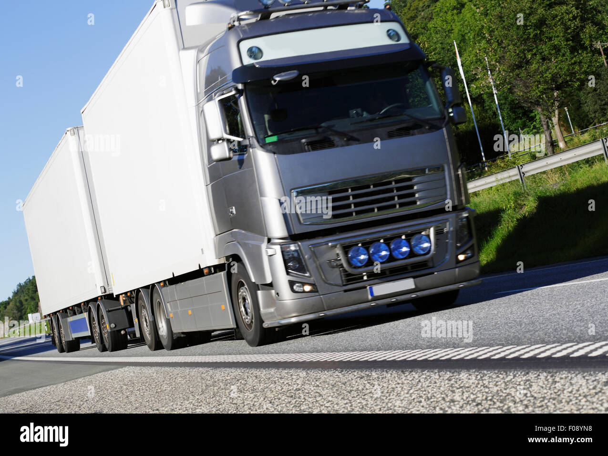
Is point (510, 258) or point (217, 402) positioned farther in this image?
point (510, 258)

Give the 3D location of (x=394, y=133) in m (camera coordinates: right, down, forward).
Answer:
(1.02, -1.07, 8.03)

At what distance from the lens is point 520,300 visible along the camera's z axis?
7.95 meters

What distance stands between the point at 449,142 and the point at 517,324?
278cm

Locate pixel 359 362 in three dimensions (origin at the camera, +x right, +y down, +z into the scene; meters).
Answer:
(0.42, 1.02, 5.36)

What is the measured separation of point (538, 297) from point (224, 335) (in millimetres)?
7583

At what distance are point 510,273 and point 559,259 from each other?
115cm

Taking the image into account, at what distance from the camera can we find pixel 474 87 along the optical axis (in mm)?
69699

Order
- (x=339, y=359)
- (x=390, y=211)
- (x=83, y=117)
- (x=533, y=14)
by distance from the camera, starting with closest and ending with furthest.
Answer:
(x=339, y=359) → (x=390, y=211) → (x=83, y=117) → (x=533, y=14)

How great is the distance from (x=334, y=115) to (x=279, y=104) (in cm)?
63

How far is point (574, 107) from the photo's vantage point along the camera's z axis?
67172mm

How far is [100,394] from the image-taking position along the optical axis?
260 inches

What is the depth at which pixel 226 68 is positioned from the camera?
825 centimetres

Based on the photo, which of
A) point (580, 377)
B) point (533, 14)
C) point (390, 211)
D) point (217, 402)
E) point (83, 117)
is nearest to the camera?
point (580, 377)

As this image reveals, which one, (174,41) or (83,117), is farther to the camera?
(83,117)

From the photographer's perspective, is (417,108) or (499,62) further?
(499,62)

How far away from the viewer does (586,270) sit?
10183mm

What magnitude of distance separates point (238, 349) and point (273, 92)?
3.30 m

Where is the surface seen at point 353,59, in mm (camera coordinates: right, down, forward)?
(575, -1950, 8209)

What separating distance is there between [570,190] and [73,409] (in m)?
13.3

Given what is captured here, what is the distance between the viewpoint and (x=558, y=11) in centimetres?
4910

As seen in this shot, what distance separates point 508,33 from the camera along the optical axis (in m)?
51.1

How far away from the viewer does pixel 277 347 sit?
26.7 feet
